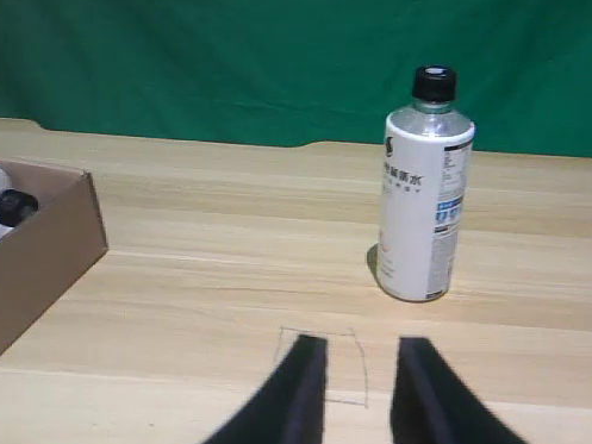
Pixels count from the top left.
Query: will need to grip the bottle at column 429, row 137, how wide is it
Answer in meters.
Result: ~0.063m.
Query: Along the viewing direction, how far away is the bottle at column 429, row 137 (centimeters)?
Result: ~40.9cm.
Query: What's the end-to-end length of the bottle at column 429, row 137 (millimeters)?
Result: ~190mm.
